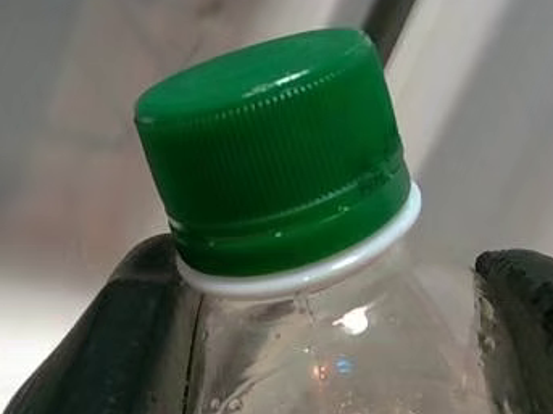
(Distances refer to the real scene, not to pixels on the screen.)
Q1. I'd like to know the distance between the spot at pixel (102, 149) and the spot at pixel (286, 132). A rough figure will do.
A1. around 15in

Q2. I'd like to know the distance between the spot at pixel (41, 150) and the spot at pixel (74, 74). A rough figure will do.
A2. around 2in

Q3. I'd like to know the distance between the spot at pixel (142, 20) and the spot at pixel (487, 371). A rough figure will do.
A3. around 14in

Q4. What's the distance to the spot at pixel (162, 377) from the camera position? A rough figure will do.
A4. around 3in

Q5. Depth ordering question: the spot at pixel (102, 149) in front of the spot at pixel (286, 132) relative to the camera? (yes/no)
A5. no

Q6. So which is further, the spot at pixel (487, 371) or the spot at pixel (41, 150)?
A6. the spot at pixel (41, 150)

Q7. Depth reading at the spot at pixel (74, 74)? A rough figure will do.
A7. around 16in

